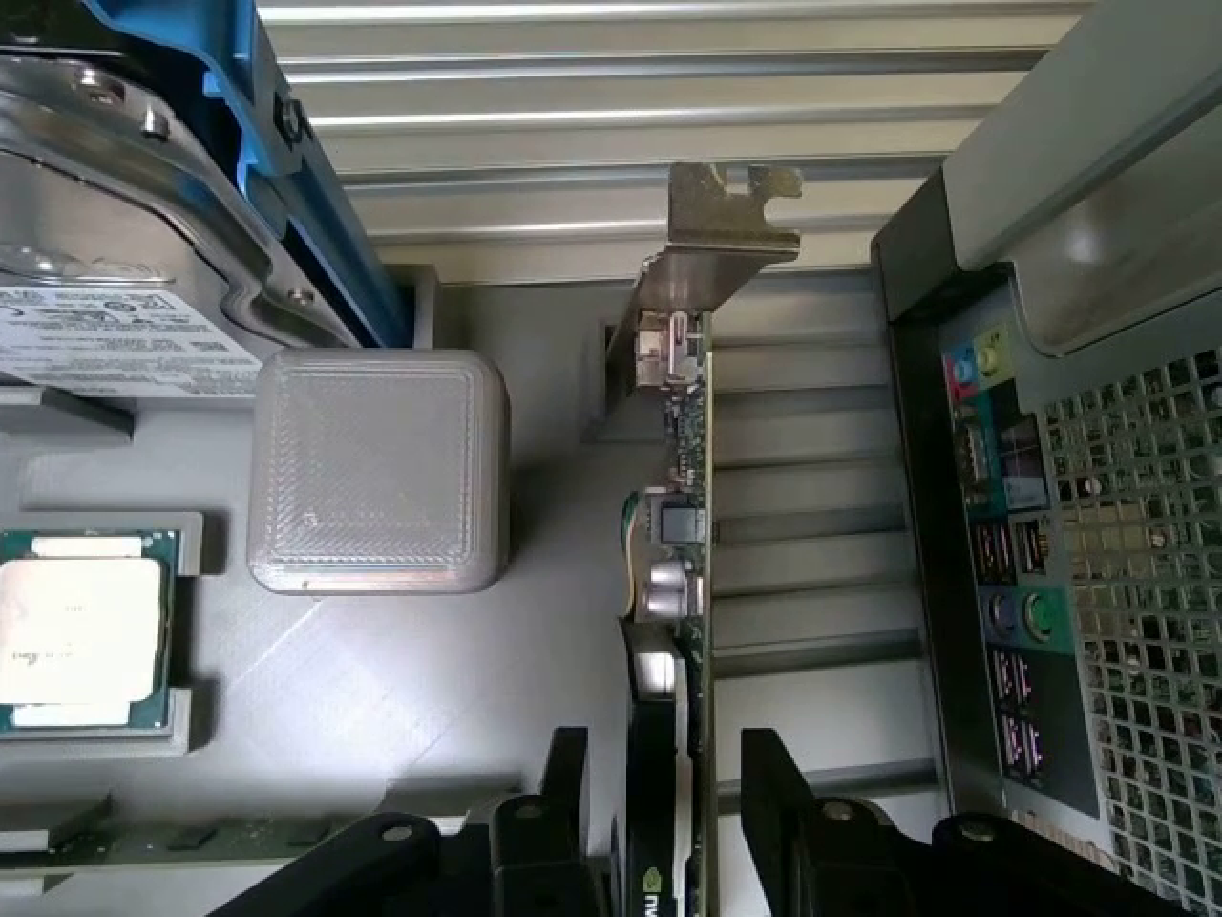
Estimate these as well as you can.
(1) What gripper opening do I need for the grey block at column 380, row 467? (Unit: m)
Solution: 0.029 meters
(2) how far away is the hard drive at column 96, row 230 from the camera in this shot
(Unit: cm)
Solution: 10.6 centimeters
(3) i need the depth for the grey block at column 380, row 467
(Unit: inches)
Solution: 3.3 inches
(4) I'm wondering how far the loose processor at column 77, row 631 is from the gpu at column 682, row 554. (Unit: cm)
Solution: 16.5 centimeters
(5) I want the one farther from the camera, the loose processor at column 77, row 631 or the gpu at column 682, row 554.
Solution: the loose processor
